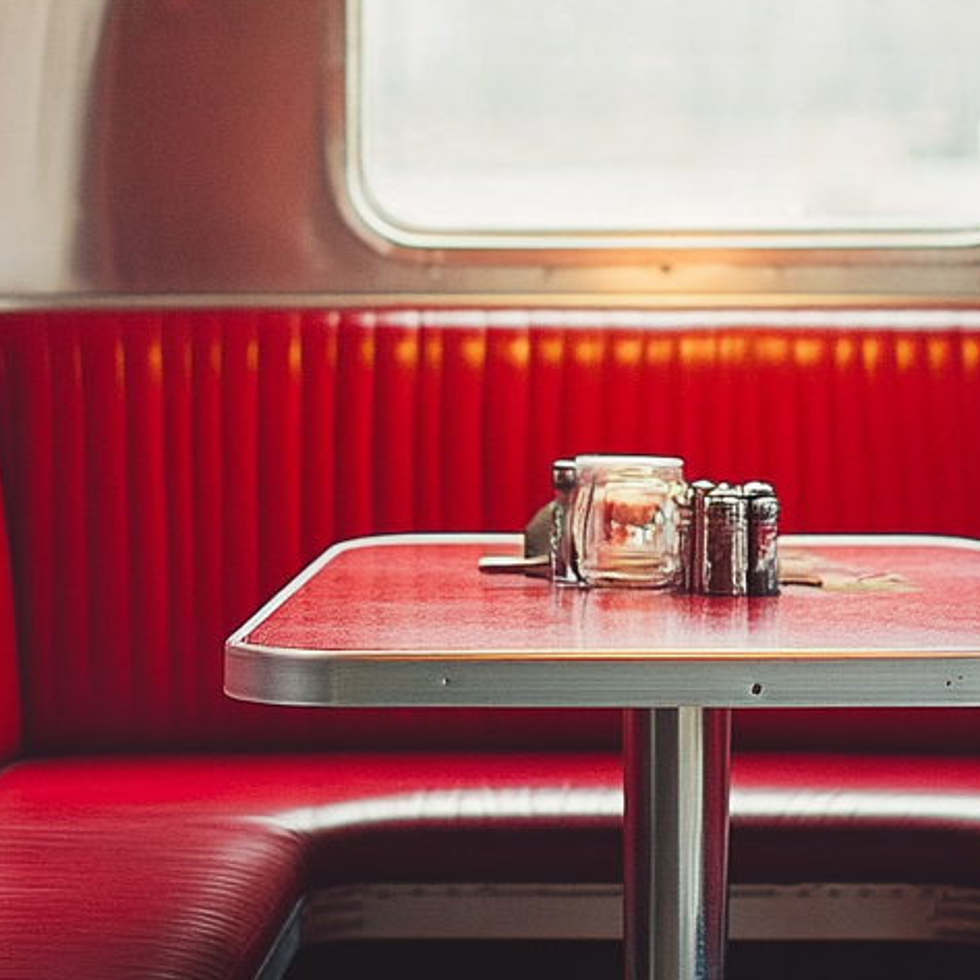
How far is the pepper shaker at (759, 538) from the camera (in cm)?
331.6
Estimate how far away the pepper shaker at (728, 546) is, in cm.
331.1
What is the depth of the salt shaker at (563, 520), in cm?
342.6
